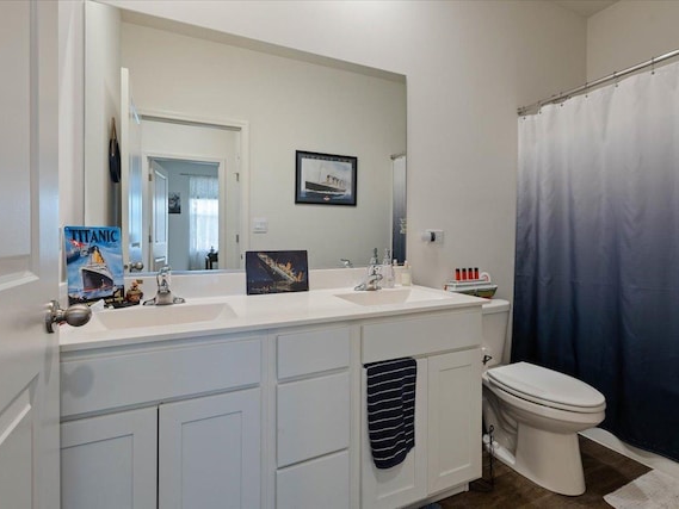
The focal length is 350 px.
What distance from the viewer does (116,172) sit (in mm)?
1382

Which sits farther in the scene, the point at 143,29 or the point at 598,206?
the point at 598,206

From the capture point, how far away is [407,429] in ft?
4.42

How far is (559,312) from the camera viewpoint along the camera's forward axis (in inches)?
85.9

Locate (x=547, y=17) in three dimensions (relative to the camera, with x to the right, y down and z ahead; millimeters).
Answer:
(1407, -1614, 2421)

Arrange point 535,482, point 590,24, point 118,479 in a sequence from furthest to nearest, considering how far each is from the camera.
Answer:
1. point 590,24
2. point 535,482
3. point 118,479

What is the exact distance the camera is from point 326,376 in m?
1.20

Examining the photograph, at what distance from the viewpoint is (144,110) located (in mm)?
1405

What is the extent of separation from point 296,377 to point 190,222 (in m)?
0.83

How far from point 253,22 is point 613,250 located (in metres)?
2.16

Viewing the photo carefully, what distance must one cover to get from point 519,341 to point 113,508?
2.32 meters

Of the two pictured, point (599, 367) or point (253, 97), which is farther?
point (599, 367)

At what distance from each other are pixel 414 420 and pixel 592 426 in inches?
30.9

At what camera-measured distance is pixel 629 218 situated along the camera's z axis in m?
1.87

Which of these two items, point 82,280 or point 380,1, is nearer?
point 82,280

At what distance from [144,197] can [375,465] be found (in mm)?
1412

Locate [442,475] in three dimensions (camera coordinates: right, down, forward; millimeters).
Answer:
(424, 917, 1461)

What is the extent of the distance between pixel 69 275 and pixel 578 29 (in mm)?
3442

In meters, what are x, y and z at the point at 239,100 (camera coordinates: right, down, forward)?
(-0.46, -0.70, 1.56)

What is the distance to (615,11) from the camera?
2.42m

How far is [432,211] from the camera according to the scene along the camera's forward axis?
206 centimetres

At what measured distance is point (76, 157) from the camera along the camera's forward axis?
125 cm

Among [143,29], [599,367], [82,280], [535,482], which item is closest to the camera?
[82,280]
